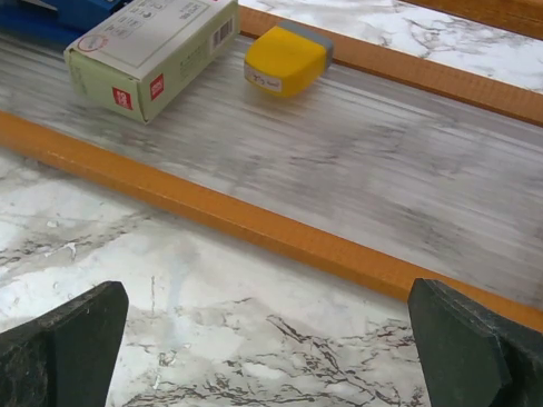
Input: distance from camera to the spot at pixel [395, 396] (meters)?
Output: Around 0.209 meters
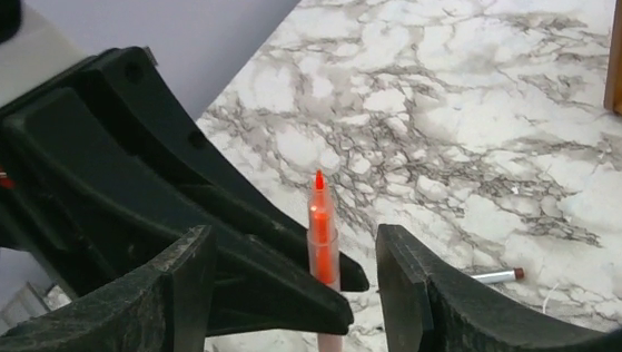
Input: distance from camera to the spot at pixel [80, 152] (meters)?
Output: Around 0.150 meters
